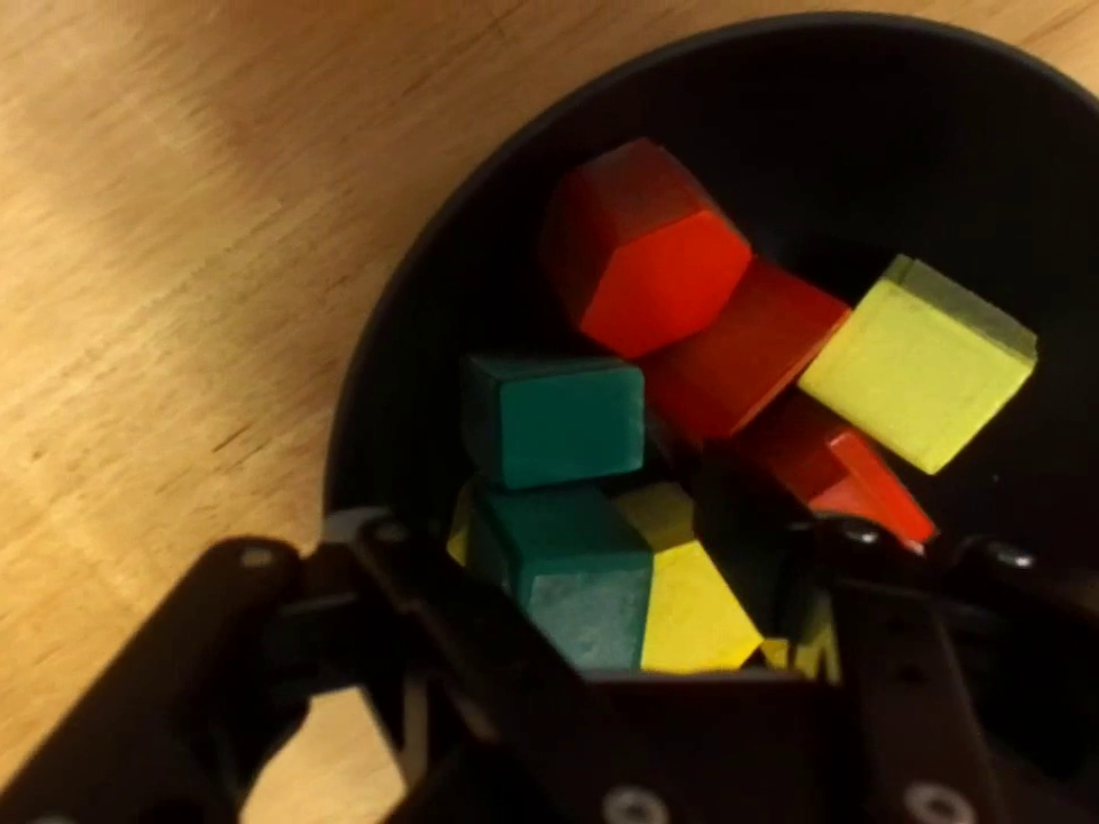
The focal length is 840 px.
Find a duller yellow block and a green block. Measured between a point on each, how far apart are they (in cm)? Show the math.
Duller yellow block: at (918, 370), depth ≈ 17.3 cm
Green block: at (552, 410), depth ≈ 17.1 cm
Offset across the image ≈ 7.6 cm
Depth offset = 17.3 - 17.1 = 0.2 cm
Total distance = √(offset across the image² + depth offset²) = √(7.6² + 0.2²) = 7.6 cm
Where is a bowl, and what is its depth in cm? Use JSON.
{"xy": [878, 135], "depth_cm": 17.3}
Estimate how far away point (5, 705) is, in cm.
22.9
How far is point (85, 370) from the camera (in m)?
0.204
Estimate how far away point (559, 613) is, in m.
0.158
